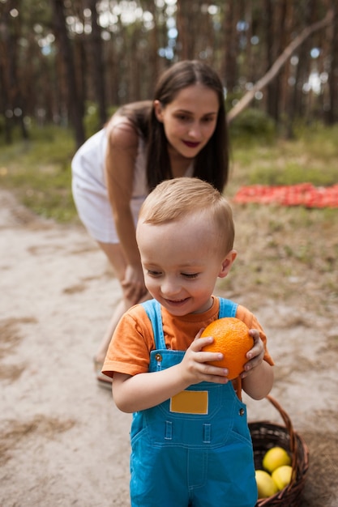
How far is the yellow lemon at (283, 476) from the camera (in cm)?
197.3
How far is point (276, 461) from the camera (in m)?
2.080
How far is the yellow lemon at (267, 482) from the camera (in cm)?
195.0
